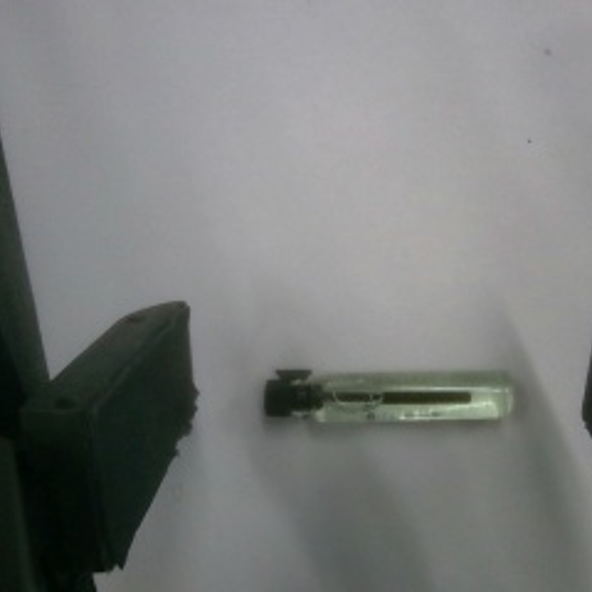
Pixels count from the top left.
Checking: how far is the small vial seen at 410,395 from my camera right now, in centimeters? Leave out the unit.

11.4

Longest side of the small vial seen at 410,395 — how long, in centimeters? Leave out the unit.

5.3

